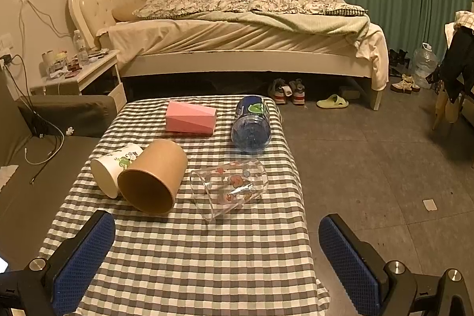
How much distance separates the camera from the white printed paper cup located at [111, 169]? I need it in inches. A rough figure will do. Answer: Roughly 13 inches.
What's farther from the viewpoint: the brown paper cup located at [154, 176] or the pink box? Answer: The pink box is farther.
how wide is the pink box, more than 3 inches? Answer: nope
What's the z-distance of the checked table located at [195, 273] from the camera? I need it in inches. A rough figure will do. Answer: Roughly 11 inches.
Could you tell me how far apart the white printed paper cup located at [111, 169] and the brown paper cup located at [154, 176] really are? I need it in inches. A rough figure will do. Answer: The distance is about 3 inches.
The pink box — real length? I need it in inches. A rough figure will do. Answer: My estimate is 4 inches.
